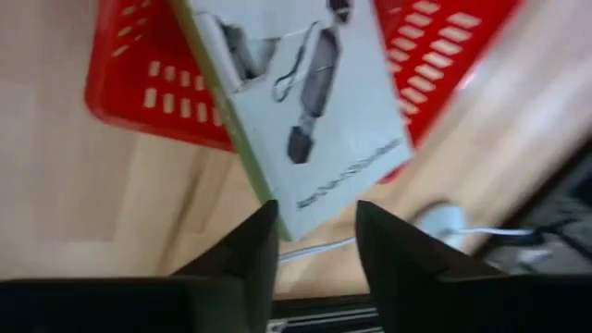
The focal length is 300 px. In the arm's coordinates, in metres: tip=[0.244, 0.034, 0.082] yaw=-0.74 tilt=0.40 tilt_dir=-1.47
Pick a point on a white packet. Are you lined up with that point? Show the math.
White packet: pixel (296, 102)
Where the gripper would land: (303, 178)
Error right in the image ~ 0.001 m
Error up in the image ~ 0.028 m
Image right, in the arm's axes = (cos(yaw), sin(yaw)) = (cos(-0.74), sin(-0.74)) = (0.738, -0.674)
Image up, in the arm's axes = (-sin(yaw), cos(yaw)) = (0.674, 0.738)
Move = error right * image right + error up * image up = 0.001 * (0.738, -0.674) + 0.028 * (0.674, 0.738) = (0.020, 0.020) m
New position = tip + move = (0.244, 0.034) + (0.020, 0.020) = (0.264, 0.054) m
Length of the move = sqrt(0.020**2 + 0.020**2) = 0.028 m
Lined up (within 0.02 m)? 0.028 >= 0.02, so no
